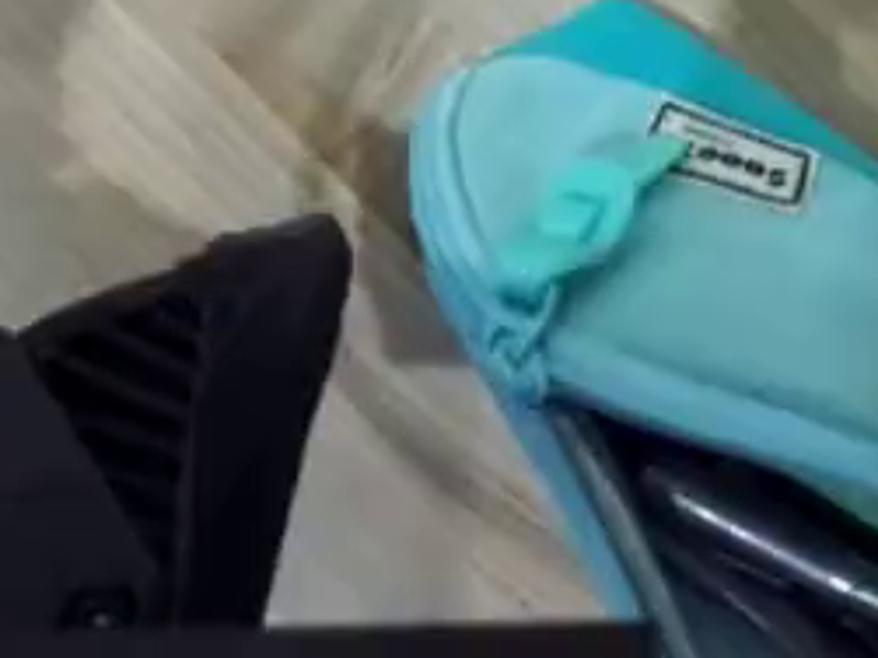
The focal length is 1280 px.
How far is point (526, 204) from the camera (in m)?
0.226
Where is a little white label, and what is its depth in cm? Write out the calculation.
Pixel: (739, 159)
Edge pixels: (652, 130), (808, 182)
Span in pixels = √((808 − 652)² + (182 − 130)²) = 164 px
True span ≈ 3.2 cm
Depth = focal length × true span / span in pixels = 1280 × 3.2 / 164 = 25.0 cm
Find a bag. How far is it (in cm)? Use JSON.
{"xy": [662, 229], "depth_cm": 23.0}
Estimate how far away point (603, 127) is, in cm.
24.9
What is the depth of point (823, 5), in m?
0.289
